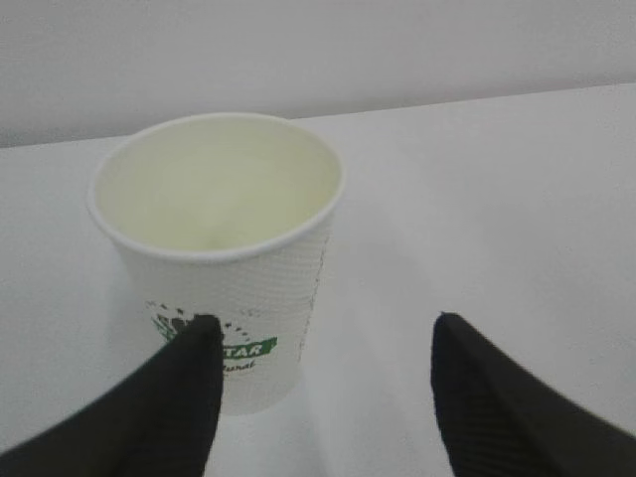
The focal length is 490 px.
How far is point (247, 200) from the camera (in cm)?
23.7
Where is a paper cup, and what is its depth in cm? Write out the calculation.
Pixel: (155, 199)
Endpoints: (101, 229), (318, 281)
Size in pixels = √((318 - 101)² + (281 - 229)²) = 223 px
Actual size ≈ 8.5 cm
Distance from the camera = focal length · actual size / size in pixels = 490 · 8.5 / 223 = 18.7 cm
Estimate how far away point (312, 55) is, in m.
0.453
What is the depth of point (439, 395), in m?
0.113
